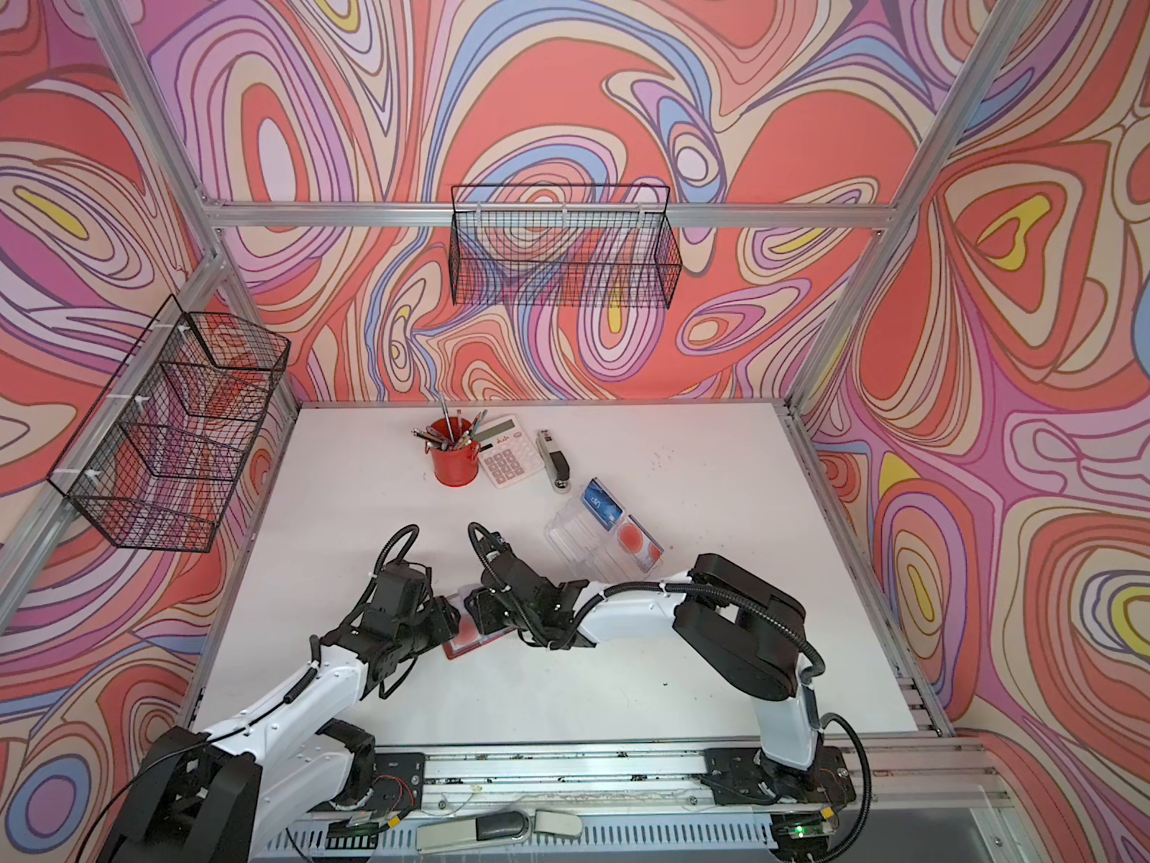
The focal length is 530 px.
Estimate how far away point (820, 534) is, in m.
1.03
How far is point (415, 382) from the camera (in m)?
1.24
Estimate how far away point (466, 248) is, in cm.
100.6
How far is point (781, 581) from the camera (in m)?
0.95
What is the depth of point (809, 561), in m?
0.99
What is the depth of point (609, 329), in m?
1.14
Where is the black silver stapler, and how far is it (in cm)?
(558, 467), 105.9 cm
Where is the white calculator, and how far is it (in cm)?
(513, 458), 111.4 cm
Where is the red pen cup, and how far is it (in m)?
(453, 447), 0.987 m
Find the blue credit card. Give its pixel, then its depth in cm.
(598, 500), 95.5 cm
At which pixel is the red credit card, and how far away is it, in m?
(633, 537), 0.902 m
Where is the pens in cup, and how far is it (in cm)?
(452, 437), 105.6 cm
